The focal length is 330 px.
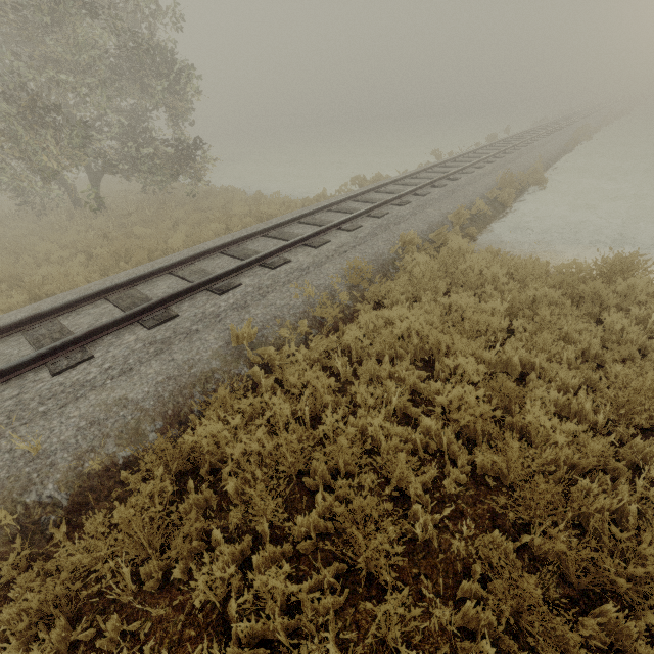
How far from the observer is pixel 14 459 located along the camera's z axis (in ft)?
12.1

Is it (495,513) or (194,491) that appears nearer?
(495,513)

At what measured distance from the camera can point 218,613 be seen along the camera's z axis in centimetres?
282

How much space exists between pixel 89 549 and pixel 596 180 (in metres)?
22.3

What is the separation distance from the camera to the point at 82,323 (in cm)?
586

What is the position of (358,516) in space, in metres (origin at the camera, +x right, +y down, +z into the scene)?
(0.29, 1.76, 3.04)

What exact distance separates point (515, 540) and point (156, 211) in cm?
1576

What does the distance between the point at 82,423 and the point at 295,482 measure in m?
2.76

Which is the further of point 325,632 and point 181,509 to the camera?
point 181,509

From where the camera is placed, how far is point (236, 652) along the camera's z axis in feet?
7.75

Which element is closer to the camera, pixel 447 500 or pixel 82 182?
pixel 447 500

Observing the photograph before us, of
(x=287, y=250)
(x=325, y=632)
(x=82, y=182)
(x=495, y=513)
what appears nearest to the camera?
(x=325, y=632)

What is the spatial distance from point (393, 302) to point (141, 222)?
1088cm

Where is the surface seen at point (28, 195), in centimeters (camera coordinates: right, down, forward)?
(-1283, -564, 1404)

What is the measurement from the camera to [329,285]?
6715 millimetres

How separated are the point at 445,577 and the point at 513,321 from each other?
400 centimetres

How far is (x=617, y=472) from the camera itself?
345 cm

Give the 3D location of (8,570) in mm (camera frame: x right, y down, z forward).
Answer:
(-2897, 2218, 2977)

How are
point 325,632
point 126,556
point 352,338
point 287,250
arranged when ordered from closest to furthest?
1. point 325,632
2. point 126,556
3. point 352,338
4. point 287,250

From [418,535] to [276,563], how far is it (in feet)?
4.52

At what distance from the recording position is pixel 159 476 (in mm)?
3514

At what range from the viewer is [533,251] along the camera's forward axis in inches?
338

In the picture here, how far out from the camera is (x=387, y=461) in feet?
12.7
